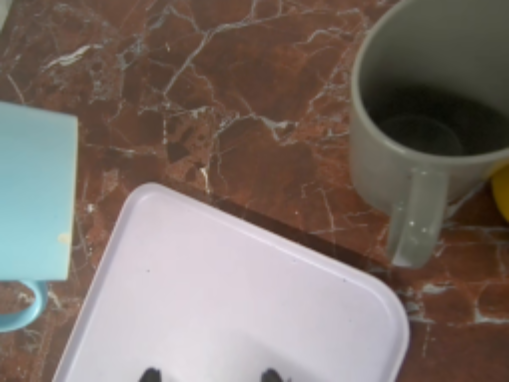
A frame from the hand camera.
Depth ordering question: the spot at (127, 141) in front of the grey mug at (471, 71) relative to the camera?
No.
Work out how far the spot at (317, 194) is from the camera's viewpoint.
About 25.6 cm.
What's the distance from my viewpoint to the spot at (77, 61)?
About 39.0 cm.
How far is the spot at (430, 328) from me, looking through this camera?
About 21.3 cm.
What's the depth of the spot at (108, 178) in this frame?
About 32.4 cm.
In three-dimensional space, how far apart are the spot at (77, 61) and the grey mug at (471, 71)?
About 43.9 cm.
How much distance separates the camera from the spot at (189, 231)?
About 27.5 cm.
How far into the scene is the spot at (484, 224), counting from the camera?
About 22.3 cm.
